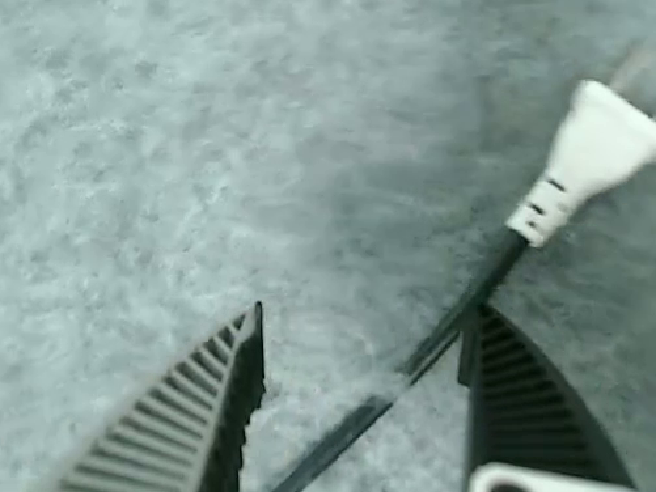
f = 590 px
What depth would a depth sensor at the camera report for pixel (604, 236)?
14.7 cm.
Are the camera and pixel (64, 117) separated by more than 23 cm?
No.
9.5 cm: is pixel (528, 145) farther than that from the camera?
Yes.
